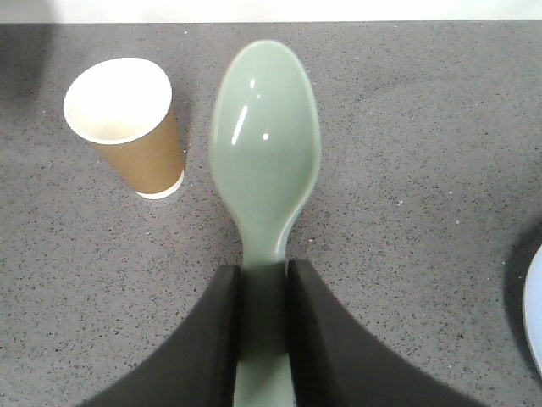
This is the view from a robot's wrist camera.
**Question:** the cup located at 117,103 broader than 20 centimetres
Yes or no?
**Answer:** no

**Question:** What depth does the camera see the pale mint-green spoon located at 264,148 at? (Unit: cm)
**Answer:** 16

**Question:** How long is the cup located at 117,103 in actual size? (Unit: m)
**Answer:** 0.13

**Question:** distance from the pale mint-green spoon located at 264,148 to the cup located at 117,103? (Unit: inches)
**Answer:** 11

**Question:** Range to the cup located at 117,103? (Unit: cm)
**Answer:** 39

